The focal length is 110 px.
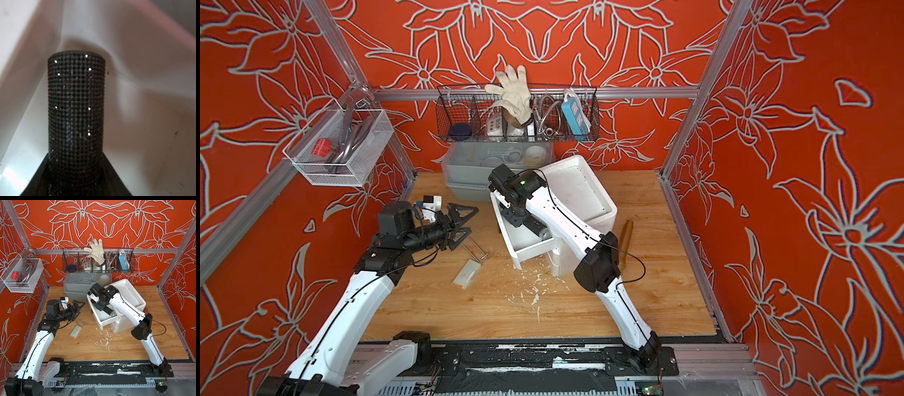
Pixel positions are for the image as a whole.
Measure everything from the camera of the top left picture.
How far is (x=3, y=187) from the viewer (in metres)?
0.08

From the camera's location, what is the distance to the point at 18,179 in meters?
0.09

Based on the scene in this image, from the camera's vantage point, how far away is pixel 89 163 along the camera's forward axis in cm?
6.3

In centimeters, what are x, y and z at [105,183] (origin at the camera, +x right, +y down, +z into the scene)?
(0.3, 4.2, 6.1)

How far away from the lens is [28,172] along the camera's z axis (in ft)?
0.30

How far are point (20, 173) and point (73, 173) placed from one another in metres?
0.07

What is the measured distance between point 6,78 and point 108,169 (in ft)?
0.23

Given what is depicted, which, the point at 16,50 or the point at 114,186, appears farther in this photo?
the point at 114,186

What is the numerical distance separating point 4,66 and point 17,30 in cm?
1.3

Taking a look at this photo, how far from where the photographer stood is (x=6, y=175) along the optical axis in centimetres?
8.5

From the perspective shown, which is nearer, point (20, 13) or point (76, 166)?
point (20, 13)

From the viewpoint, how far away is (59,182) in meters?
0.06

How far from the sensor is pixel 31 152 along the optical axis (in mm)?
91

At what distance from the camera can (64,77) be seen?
5.8 cm

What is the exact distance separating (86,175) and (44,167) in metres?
0.03

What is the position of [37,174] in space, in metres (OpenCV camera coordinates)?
(-0.033, 0.040, 0.056)
